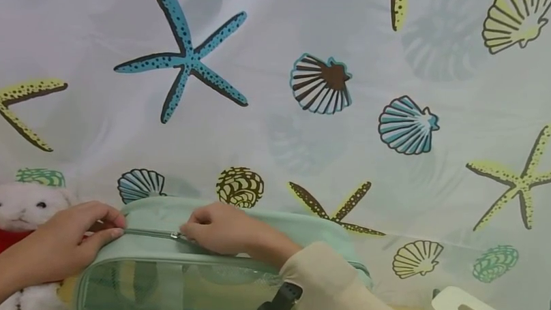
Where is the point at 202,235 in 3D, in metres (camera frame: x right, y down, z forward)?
(-0.080, 0.099, 0.395)

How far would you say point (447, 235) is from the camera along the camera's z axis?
648 mm

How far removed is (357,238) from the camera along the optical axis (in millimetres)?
665

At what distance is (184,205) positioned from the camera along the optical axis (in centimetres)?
48.3

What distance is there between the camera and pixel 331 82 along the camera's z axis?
1.779 feet

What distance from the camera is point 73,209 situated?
398 millimetres

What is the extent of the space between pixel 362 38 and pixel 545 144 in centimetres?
35.5

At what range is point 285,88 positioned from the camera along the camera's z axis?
0.547 metres

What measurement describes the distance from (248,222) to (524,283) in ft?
2.033

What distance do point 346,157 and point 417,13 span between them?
9.65 inches

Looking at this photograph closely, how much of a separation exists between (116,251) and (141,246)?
27mm

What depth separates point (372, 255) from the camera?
68.2 cm

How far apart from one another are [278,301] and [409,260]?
427 millimetres

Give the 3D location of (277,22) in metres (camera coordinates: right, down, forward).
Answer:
(0.004, -0.197, 0.506)

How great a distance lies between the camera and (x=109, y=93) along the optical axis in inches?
22.28

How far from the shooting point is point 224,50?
0.524 metres

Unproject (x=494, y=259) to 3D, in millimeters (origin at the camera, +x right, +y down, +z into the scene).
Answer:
(421, 223, 661)
